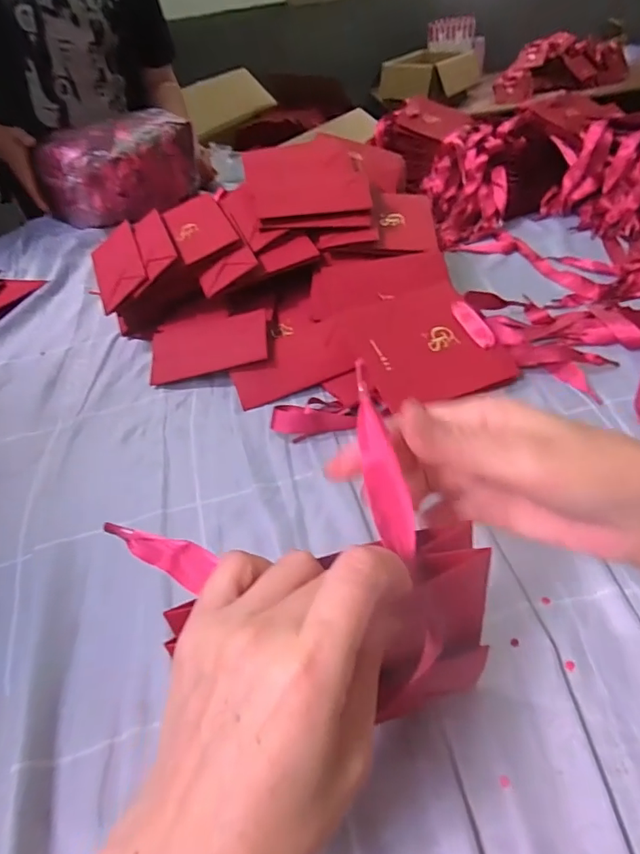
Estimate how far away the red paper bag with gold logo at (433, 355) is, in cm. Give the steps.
Opposite edges: (369, 386), (503, 347)
Physical size ~ 14.1 cm
Size in pixels = sqrt((503 - 369)**2 + (386 - 347)**2) = 140 px
Focal length ~ 490 px
Distance = focal length * physical size / size in pixels = 490 * 14.1 / 140 = 49.4 cm
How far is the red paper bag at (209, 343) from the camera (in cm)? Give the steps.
Opposite edges: (151, 358), (267, 331)
Physical size ~ 13.3 cm
Size in pixels = sqrt((267 - 151)**2 + (358 - 331)**2) = 119 px
Distance = focal length * physical size / size in pixels = 490 * 13.3 / 119 = 54.8 cm
